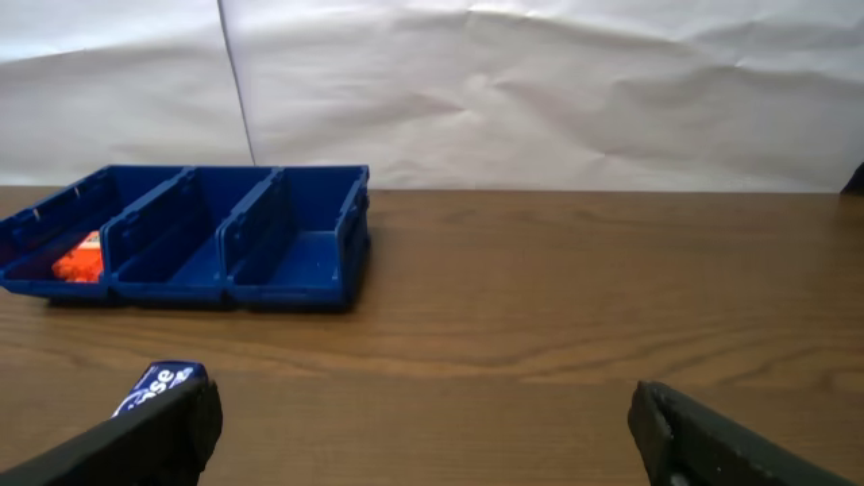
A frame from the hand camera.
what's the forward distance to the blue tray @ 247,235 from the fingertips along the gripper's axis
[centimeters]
26.7

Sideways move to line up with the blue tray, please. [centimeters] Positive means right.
-16.4

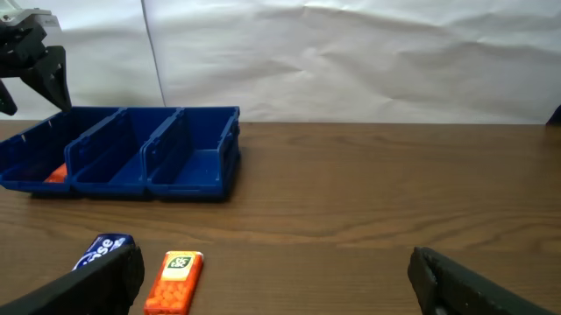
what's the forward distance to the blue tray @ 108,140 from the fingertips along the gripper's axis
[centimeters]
31.0

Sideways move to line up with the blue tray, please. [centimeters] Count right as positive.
-26.0

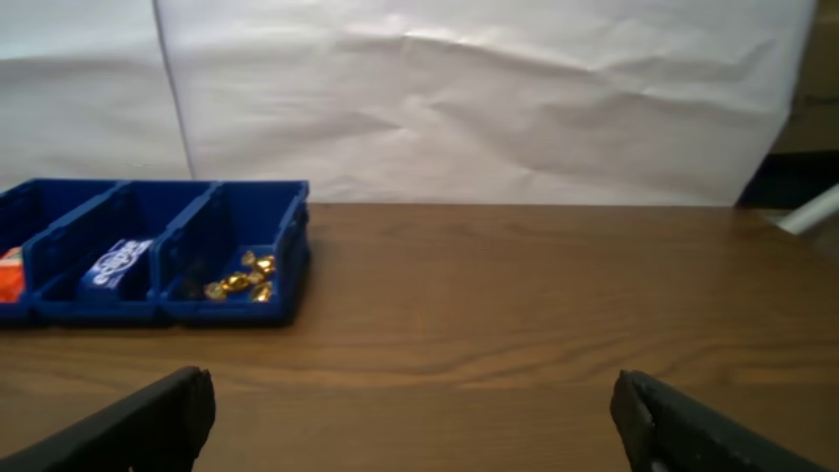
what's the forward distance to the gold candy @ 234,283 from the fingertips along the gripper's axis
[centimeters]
26.8

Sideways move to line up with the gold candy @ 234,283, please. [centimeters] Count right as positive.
-18.3

